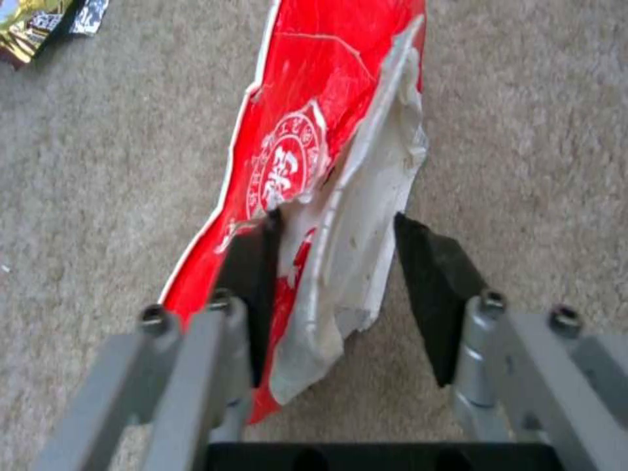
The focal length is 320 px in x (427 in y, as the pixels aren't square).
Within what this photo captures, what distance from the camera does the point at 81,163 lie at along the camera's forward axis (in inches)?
7.49

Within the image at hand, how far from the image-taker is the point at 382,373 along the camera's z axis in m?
0.143

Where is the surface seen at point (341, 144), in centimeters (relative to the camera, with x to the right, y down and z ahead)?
(1.0, -2.6, 11.9)

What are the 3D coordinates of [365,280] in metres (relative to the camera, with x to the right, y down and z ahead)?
(0.021, 0.013, 0.135)

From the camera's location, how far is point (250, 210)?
13.0 centimetres

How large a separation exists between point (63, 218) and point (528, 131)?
25.1 cm

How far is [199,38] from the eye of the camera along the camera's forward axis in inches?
7.43

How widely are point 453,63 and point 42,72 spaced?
0.251 meters

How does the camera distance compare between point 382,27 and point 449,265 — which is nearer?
point 449,265

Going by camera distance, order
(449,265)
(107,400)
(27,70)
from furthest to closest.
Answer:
(27,70) > (449,265) > (107,400)

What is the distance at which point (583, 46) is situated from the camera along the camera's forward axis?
0.150m

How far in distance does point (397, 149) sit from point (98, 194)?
0.553 ft

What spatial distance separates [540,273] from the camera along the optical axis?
5.43 inches

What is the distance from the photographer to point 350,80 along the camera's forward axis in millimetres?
125

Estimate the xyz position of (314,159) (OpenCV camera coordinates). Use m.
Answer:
(0.000, -0.023, 0.121)

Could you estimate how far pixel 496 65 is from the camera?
155 millimetres

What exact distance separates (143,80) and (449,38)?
0.571 ft

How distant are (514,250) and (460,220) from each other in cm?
2.4

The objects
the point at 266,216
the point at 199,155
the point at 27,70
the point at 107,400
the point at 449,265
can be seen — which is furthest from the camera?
the point at 27,70

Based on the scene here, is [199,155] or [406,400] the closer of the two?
[406,400]

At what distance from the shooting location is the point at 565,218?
0.140m

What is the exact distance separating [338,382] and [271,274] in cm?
6.4

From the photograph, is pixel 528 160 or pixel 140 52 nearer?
pixel 528 160
